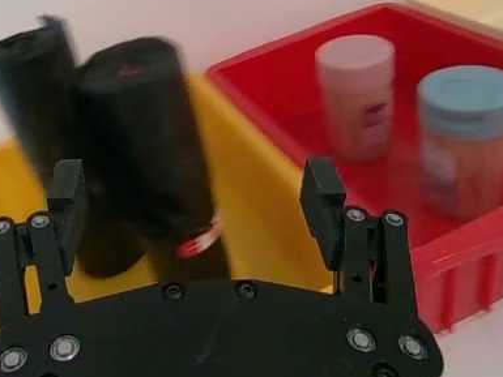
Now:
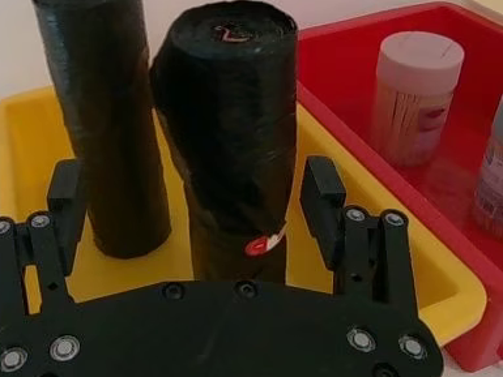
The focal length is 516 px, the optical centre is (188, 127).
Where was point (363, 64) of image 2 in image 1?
[314, 72]
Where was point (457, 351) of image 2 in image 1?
hidden
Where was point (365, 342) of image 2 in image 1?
on the gripper
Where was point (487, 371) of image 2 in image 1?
hidden
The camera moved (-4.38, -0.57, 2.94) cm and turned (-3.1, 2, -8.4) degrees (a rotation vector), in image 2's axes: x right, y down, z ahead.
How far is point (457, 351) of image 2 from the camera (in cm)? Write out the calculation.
Match in image 1: hidden, so can't triangulate
Estimated depth ≈ 25.2 cm
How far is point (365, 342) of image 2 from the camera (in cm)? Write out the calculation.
Match in image 1: it moves with the camera, so can't triangulate
Estimated depth ≈ 10.7 cm
